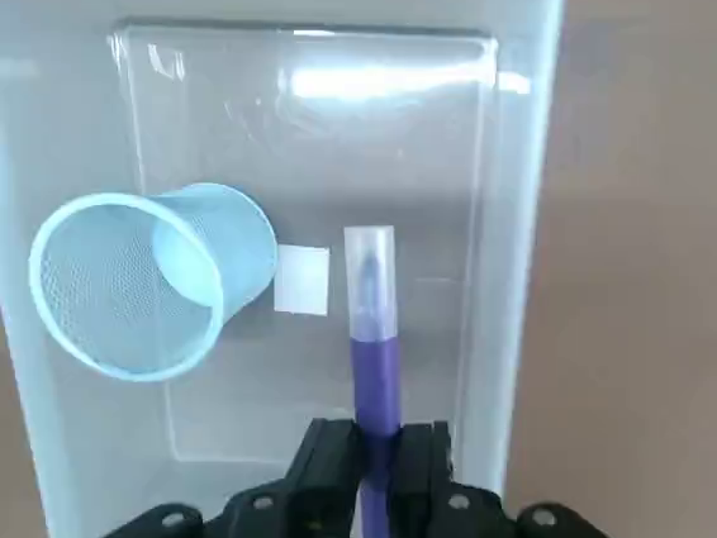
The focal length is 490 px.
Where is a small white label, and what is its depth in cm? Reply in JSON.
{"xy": [300, 280], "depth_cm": 32.1}
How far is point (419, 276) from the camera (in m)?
0.319
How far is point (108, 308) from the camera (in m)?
0.268
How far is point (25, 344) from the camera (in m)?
0.234
